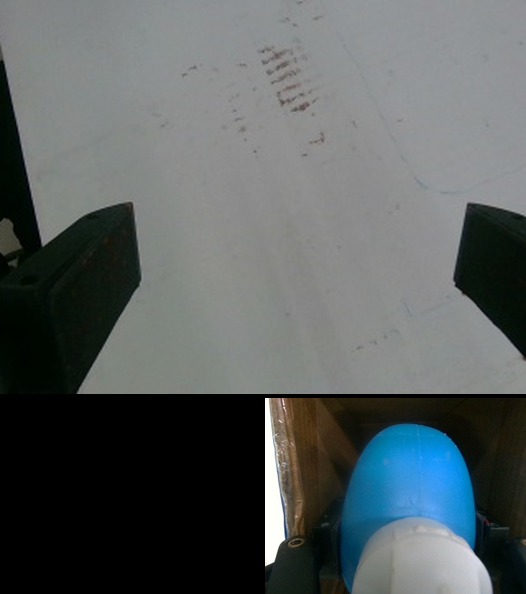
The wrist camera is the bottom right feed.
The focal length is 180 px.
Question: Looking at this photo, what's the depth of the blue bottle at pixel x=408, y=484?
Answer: 0.067m

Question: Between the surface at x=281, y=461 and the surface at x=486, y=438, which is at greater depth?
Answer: The surface at x=486, y=438

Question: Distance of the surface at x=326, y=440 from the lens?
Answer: 0.081m

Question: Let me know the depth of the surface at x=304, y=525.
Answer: 0.066m

